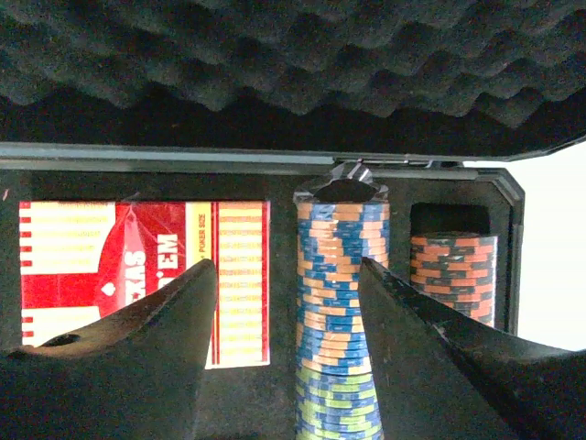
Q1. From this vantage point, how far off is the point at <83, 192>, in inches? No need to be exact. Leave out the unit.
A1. 6

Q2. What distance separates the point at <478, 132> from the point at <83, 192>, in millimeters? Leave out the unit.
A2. 163

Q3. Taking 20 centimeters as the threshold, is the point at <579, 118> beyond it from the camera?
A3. No

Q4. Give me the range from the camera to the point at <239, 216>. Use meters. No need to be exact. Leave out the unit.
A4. 0.15

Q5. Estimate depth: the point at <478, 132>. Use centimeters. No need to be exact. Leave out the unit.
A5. 17

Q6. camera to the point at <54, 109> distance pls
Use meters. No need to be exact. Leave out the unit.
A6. 0.14

